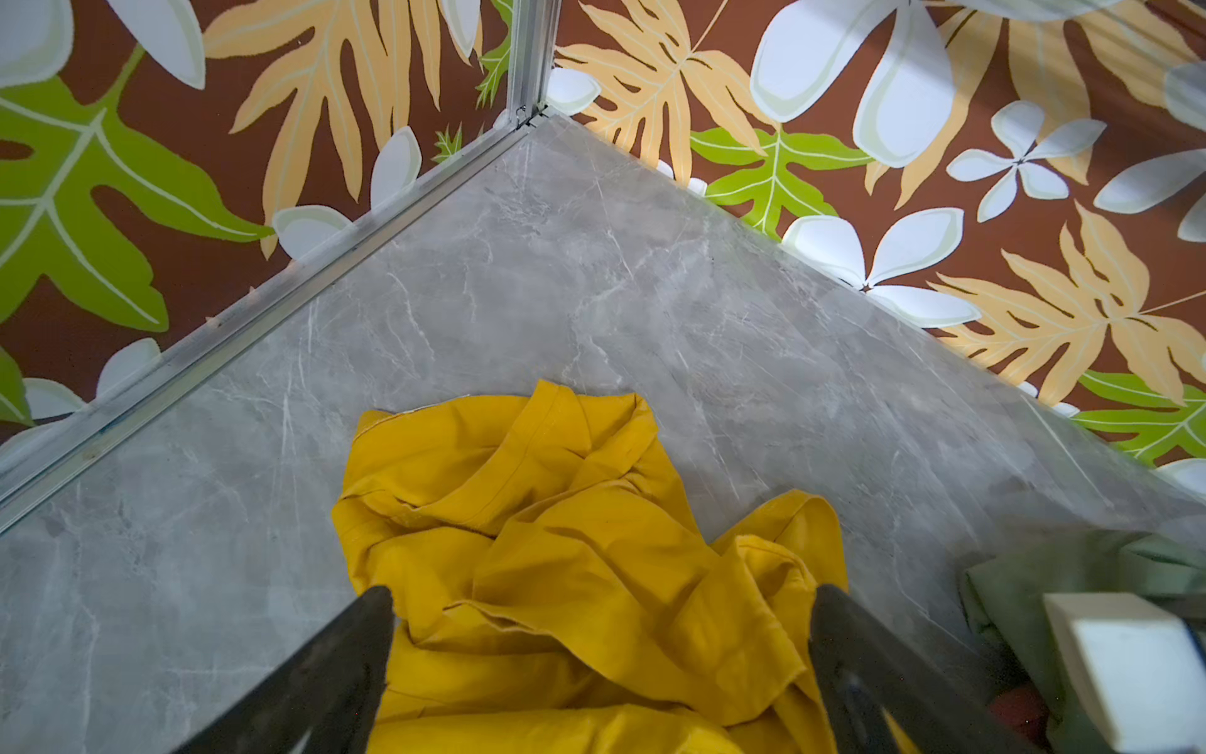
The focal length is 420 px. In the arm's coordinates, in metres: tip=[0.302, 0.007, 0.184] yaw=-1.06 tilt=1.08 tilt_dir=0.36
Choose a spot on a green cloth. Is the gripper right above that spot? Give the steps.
Green cloth: pixel (1086, 561)
Where the gripper would land: (523, 649)
Error right in the picture: about 0.379 m
Error up in the picture: about 0.050 m
Picture right, in the arm's axes = (cos(yaw), sin(yaw)) = (cos(-1.06), sin(-1.06)) = (0.489, -0.872)
Picture up, in the arm's axes = (-sin(yaw), cos(yaw)) = (0.872, 0.489)
Move = error right * picture right + error up * picture up = 0.379 * (0.489, -0.872) + 0.050 * (0.872, 0.489) = (0.229, -0.306) m
Target = tip + move = (0.302, 0.007) + (0.229, -0.306) = (0.531, -0.299) m
Length of the move = sqrt(0.229^2 + (-0.306)^2) = 0.382 m
Lined up (within 0.02 m)? 0.382 >= 0.02, so no
